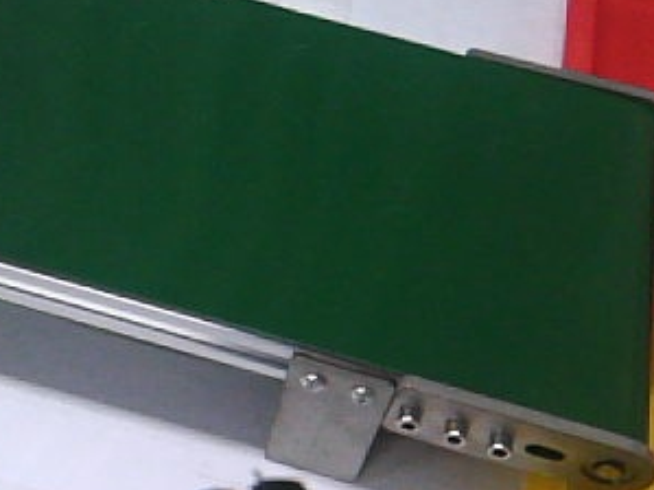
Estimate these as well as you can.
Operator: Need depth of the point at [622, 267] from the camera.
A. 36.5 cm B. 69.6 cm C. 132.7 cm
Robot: A
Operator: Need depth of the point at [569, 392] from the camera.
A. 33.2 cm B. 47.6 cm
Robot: A
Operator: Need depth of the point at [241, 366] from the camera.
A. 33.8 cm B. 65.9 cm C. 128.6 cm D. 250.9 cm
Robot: A
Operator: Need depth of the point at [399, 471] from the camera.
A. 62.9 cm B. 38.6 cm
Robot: B
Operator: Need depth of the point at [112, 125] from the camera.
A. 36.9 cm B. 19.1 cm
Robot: A
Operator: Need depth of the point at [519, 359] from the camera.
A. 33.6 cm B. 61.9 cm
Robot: A
